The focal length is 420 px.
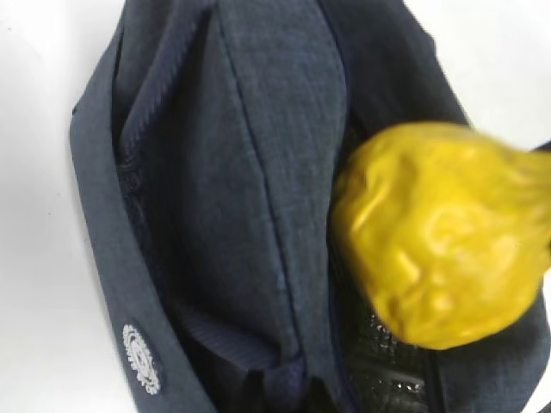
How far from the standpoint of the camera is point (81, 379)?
26.9cm

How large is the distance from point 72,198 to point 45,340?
0.092 metres

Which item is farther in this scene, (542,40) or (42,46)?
(542,40)

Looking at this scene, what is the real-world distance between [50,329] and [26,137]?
0.128m

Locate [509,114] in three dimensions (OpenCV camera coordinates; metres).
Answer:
(0.219, -0.073, 0.401)

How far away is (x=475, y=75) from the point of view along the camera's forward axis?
0.401 meters

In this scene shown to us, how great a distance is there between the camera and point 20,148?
287 millimetres

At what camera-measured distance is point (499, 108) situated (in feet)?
1.313

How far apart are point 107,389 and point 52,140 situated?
0.552ft

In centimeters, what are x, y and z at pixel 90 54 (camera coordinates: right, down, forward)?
(-13.4, -10.0, 31.0)

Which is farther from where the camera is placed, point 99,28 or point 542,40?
point 542,40

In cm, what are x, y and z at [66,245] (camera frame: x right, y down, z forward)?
(-13.8, 3.5, 28.2)

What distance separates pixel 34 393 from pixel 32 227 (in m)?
0.103

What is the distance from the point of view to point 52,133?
294mm

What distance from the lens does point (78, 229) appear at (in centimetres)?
28.5

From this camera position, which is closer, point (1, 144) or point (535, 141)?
point (1, 144)

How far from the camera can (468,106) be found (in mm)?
392

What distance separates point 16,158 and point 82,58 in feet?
0.276

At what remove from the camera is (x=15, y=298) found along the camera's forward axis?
27.1cm

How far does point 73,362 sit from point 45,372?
0.057ft

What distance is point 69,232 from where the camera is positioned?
0.932ft
